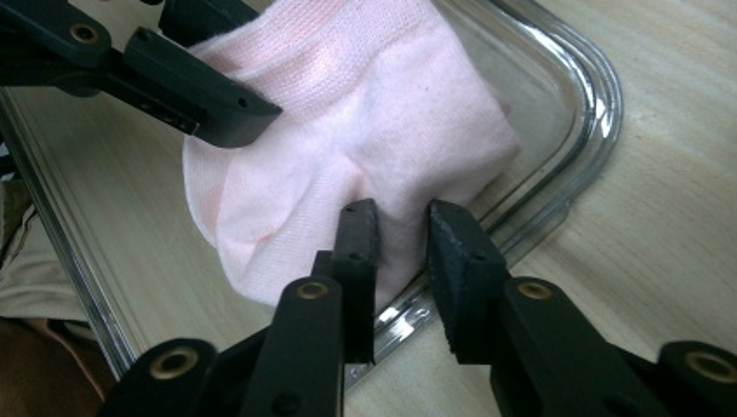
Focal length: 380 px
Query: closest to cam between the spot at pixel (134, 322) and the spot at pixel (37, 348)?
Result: Between the spot at pixel (134, 322) and the spot at pixel (37, 348), the lens is nearest to the spot at pixel (134, 322).
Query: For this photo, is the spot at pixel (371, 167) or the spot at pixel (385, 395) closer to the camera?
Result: Weighing the spot at pixel (371, 167) against the spot at pixel (385, 395) for camera distance, the nearer is the spot at pixel (371, 167).
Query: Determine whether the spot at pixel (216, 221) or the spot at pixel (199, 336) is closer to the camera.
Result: Of the spot at pixel (216, 221) and the spot at pixel (199, 336), the lower depth value goes to the spot at pixel (216, 221).
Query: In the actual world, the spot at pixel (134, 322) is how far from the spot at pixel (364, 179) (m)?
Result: The spot at pixel (364, 179) lies at a distance from the spot at pixel (134, 322) of about 0.131m.
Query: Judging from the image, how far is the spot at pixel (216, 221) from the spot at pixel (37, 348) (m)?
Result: Taking depth into account, the spot at pixel (216, 221) and the spot at pixel (37, 348) are 0.158m apart.
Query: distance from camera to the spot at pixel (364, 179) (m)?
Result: The camera is separated from the spot at pixel (364, 179) by 0.098m.
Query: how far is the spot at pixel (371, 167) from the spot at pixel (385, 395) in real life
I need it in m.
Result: The direct distance between the spot at pixel (385, 395) and the spot at pixel (371, 167) works out to 0.076m.
